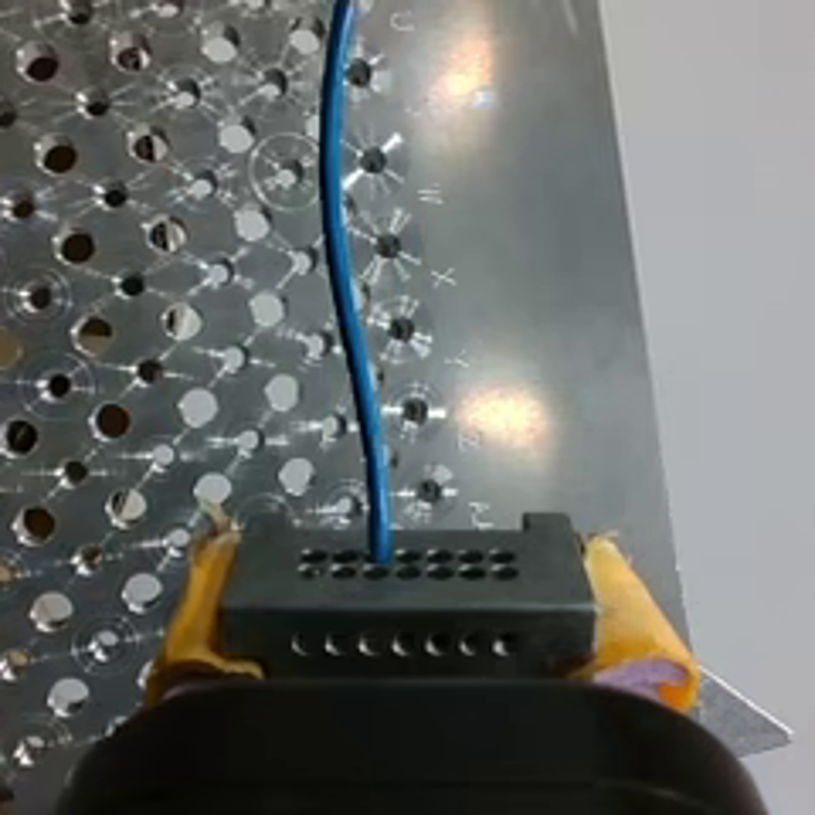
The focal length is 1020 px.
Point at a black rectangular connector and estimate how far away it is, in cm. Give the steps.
Location: (480, 609)
Endpoints: (225, 594), (589, 594)
Size in pixels = 589 - 225 = 364 px
True size ~ 3.8 cm
Depth = focal length * true size / size in pixels = 1020 * 3.8 / 364 = 10.6 cm
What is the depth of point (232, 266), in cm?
23.5
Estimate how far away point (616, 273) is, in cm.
25.4
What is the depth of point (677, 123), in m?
0.266
